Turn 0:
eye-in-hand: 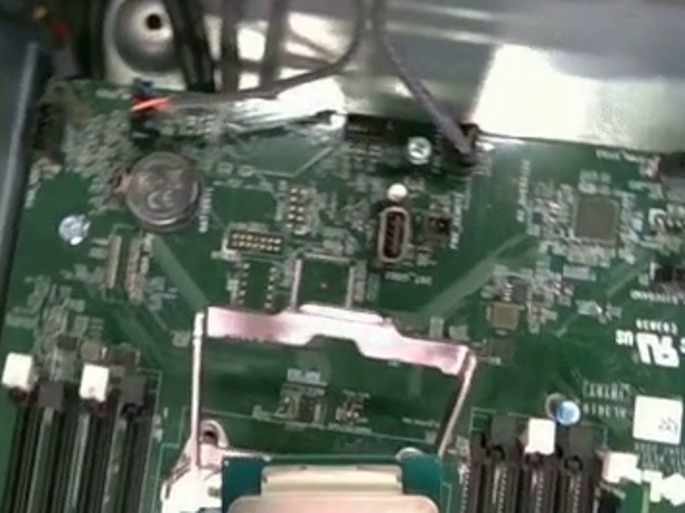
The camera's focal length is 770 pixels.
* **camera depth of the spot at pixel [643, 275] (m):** 0.221
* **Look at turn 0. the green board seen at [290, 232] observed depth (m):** 0.216
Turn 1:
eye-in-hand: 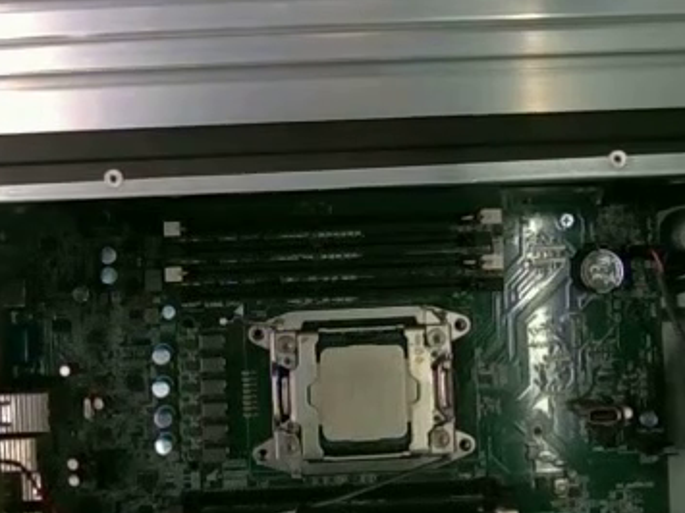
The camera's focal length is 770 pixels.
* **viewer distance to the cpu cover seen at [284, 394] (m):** 0.351
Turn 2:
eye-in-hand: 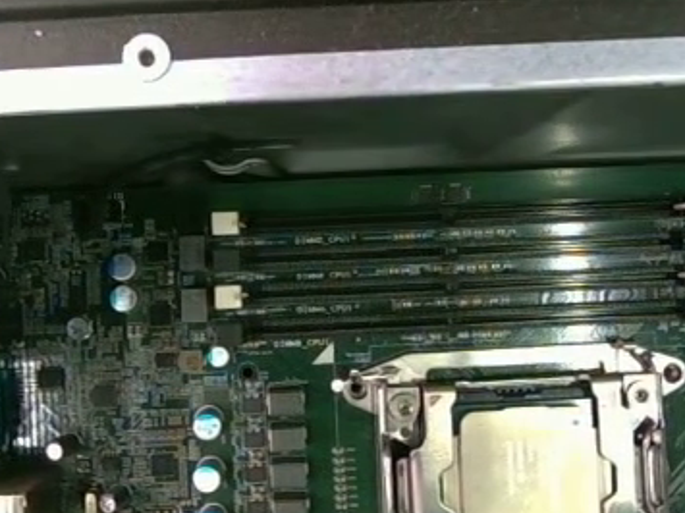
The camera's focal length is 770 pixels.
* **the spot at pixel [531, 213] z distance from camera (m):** 0.232
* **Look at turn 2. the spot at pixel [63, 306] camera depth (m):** 0.222
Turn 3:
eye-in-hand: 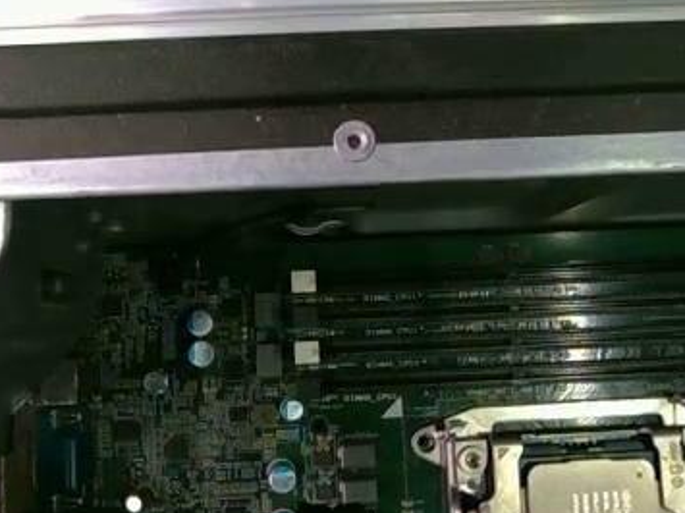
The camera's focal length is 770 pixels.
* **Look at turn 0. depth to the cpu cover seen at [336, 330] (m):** 0.164
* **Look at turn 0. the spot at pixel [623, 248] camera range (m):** 0.221
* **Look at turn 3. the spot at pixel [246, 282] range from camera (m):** 0.237
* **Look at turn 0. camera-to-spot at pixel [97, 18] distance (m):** 0.233
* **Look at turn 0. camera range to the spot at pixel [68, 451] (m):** 0.203
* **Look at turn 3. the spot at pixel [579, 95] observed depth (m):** 0.095
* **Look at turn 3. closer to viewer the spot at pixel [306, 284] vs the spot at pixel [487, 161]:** spot at pixel [487, 161]
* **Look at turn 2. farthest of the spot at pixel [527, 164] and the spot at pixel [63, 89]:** spot at pixel [527, 164]
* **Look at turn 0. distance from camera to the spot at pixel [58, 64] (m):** 0.207
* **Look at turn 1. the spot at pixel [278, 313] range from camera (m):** 0.354
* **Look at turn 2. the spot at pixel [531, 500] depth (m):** 0.223
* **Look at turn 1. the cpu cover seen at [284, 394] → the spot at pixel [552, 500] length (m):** 0.136
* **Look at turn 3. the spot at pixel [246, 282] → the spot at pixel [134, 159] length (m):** 0.150
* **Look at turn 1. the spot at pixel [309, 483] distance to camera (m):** 0.356
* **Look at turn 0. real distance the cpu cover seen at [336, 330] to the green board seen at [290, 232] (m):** 0.059
